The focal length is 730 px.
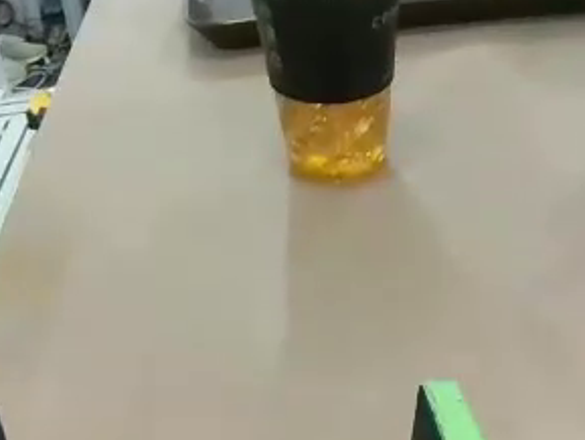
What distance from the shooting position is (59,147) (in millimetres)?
457

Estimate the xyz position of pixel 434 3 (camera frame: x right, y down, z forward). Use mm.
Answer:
(108, -164, 535)

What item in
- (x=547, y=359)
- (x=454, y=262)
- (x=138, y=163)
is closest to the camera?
(x=547, y=359)

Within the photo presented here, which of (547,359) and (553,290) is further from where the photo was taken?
(553,290)

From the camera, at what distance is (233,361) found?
0.985ft

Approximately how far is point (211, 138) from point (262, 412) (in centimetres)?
21.5

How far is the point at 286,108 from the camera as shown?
1.235 feet

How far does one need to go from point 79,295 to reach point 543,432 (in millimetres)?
217

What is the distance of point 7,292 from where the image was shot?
0.35 meters

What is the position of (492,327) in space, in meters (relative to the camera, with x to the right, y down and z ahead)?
(0.084, 0.046, 0.300)

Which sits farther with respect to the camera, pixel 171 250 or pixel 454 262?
pixel 171 250

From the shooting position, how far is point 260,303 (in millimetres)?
328

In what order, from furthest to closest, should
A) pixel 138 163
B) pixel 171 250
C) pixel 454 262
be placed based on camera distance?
pixel 138 163 > pixel 171 250 > pixel 454 262

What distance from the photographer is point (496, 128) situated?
0.43m

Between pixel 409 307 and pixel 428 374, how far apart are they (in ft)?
0.13

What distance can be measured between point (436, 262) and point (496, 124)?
0.442 ft

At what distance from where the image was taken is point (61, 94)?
522 mm

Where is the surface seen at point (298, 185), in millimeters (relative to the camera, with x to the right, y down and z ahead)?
(3, -19, 399)

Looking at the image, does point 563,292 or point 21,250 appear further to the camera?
point 21,250

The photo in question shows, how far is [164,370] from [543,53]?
363mm

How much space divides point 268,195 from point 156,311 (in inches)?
3.87

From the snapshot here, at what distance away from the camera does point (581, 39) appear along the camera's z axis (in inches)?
20.57

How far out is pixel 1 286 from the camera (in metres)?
0.35
